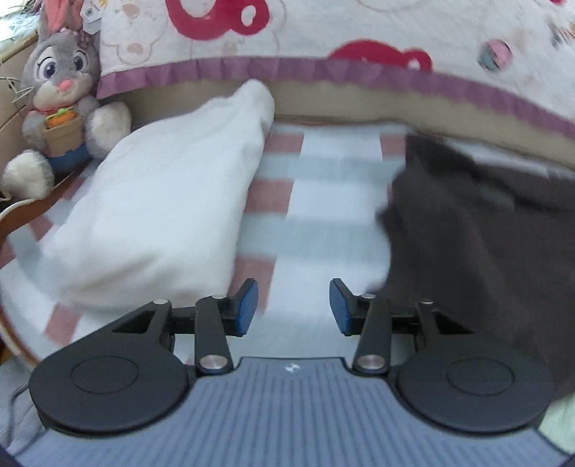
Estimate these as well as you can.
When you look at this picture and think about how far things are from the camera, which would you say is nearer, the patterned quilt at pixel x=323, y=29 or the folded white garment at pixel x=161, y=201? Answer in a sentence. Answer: The folded white garment sits closer.
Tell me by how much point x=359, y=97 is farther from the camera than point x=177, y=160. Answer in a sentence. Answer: Point x=359, y=97 is 14.8 cm farther back.
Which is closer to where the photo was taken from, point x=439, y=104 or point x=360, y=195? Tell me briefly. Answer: Point x=360, y=195, it seems.
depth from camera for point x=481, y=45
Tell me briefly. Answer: Approximately 30.0 cm.
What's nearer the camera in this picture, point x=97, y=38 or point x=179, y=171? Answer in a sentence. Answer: Point x=179, y=171 is closer to the camera.
